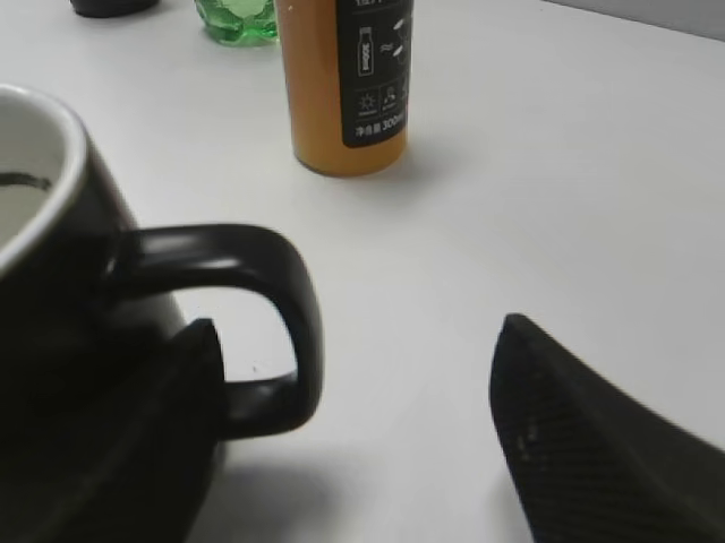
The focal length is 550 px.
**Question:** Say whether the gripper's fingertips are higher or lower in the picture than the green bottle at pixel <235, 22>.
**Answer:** lower

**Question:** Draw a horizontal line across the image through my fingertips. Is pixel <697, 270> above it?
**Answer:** yes

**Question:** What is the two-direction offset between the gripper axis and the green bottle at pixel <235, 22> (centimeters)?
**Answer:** 7.3 cm left, then 5.9 cm up

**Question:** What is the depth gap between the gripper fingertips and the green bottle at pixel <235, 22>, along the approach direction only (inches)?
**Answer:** approximately 11.2 in

